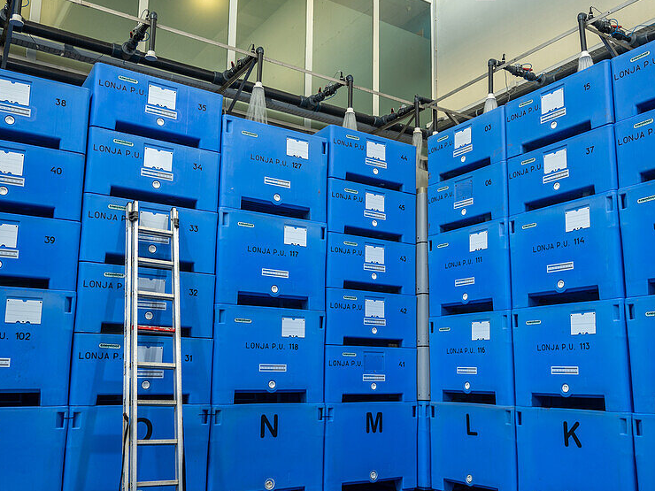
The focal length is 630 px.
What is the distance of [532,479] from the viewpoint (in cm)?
417

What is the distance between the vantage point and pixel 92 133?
422cm

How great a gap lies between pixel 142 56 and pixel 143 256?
1940 mm

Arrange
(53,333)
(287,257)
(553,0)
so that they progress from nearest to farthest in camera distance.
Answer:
(53,333)
(287,257)
(553,0)

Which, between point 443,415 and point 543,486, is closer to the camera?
point 543,486

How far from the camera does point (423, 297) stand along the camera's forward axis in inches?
215

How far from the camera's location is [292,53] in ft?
22.4

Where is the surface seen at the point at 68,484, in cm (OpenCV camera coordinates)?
(-151, 139, 374)

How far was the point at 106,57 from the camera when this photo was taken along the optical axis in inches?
219

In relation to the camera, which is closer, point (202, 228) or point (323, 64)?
point (202, 228)

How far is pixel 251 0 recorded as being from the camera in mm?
6647

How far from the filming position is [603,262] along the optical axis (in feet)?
12.9

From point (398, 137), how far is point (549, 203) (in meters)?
2.92

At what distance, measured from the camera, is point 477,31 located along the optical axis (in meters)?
7.13

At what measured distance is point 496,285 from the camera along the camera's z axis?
4.68m

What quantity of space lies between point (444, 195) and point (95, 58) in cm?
315

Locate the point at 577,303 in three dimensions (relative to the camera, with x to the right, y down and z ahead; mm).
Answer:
(1652, 386, 4086)

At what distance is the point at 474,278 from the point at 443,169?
1064 millimetres

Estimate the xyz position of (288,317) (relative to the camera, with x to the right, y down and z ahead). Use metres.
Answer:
(-0.28, 0.53, 4.67)

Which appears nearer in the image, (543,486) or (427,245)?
(543,486)

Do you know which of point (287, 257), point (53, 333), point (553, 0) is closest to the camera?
point (53, 333)

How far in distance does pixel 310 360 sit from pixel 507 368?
57.1 inches

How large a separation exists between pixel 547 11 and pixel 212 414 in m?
4.91
